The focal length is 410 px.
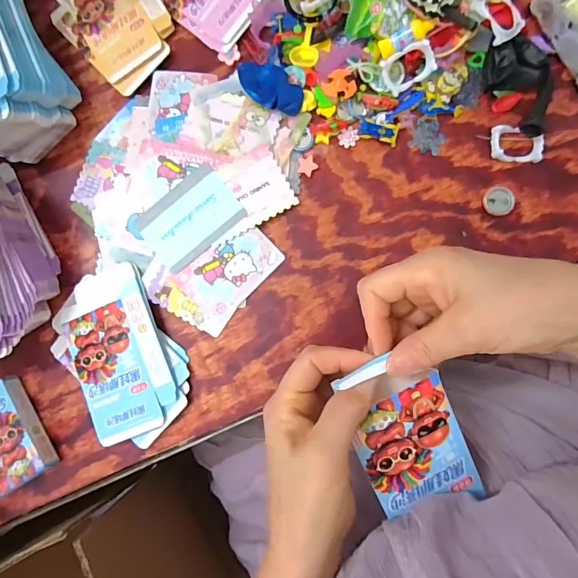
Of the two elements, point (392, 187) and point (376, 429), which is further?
point (392, 187)

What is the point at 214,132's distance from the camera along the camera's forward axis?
37.6 cm

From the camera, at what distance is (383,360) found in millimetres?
259

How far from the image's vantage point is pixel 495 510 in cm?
22.3

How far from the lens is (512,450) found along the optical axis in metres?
0.305

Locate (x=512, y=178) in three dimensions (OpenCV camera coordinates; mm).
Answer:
(189, -94, 354)

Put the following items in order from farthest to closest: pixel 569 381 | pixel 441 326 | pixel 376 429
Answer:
pixel 569 381 → pixel 376 429 → pixel 441 326

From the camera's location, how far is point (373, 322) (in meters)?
0.258

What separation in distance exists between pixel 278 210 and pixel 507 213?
7.64 inches

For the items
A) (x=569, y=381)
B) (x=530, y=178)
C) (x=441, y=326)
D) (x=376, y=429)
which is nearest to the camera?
(x=441, y=326)

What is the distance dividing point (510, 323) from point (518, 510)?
9.5cm

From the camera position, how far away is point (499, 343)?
21.4 centimetres

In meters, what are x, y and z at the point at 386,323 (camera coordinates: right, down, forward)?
(0.060, 0.021, 0.258)

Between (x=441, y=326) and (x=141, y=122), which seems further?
(x=141, y=122)

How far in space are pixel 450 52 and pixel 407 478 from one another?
33.5 centimetres

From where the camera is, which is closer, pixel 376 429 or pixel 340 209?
pixel 376 429

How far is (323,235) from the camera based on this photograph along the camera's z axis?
1.211ft

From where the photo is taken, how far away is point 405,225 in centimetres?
36.2

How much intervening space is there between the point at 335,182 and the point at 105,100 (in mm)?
244

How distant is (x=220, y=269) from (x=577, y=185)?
31.0 centimetres

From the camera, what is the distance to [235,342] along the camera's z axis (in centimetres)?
37.2

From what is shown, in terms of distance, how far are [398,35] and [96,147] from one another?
0.293m

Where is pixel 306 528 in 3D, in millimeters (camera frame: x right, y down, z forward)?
(9, 130, 227)
